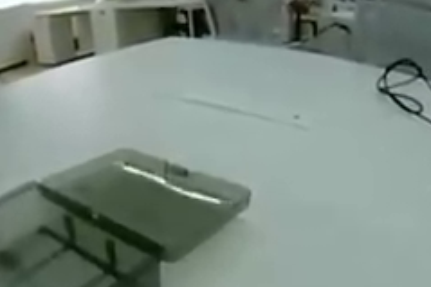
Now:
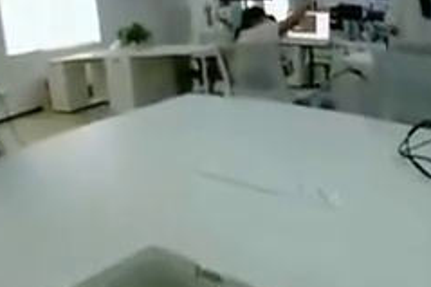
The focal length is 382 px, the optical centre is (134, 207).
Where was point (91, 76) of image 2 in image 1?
[76, 29]
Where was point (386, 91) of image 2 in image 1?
[370, 41]
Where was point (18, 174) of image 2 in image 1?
[0, 105]
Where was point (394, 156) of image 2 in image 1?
[372, 91]
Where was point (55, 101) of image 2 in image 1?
[40, 54]
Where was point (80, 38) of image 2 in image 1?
out of view
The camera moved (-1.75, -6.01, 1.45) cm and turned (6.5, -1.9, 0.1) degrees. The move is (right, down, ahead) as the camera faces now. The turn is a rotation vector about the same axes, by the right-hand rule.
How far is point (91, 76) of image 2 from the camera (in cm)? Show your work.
Same point in image 1: (76, 29)
Lens distortion: too large to triangulate
Estimated depth ≈ 488.8 cm
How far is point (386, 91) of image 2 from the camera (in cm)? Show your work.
Same point in image 1: (370, 41)
Lens distortion: too large to triangulate
Estimated depth ≈ 90.5 cm
